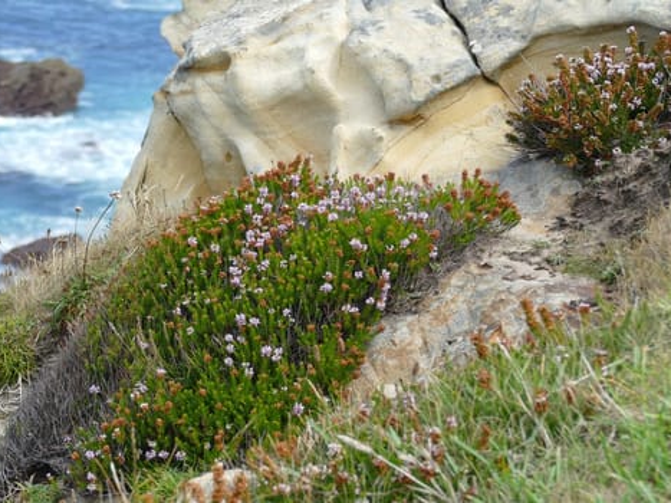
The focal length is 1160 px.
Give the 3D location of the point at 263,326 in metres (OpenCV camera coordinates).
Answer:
(-0.41, 0.44, 6.67)

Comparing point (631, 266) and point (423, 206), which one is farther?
point (423, 206)

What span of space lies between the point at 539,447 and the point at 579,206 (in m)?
3.46

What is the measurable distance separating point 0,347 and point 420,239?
11.4 feet

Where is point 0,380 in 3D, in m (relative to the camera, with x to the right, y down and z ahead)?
(-2.49, 0.96, 8.54)

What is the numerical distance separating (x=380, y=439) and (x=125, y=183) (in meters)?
7.10

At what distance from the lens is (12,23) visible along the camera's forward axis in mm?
33737

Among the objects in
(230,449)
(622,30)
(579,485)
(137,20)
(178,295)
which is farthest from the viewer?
(137,20)

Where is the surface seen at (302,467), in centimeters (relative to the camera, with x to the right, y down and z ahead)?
(-14, 95, 506)

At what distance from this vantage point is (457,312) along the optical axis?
6.91 metres

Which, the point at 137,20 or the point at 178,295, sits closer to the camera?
the point at 178,295

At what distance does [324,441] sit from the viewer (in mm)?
5313

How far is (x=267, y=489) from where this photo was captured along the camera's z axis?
502 centimetres

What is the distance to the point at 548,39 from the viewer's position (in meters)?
9.52

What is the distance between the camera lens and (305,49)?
10.1 m

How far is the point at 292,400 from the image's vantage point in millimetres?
6199

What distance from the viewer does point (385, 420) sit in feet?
17.3

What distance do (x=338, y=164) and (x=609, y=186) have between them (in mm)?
2561

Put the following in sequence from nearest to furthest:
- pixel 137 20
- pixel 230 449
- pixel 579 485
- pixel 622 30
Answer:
pixel 579 485 → pixel 230 449 → pixel 622 30 → pixel 137 20

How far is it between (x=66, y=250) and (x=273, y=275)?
118 inches

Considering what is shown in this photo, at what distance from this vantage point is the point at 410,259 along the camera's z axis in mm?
7063

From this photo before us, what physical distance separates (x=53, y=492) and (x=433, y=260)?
8.78ft

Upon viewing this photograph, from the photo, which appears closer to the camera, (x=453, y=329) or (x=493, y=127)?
(x=453, y=329)
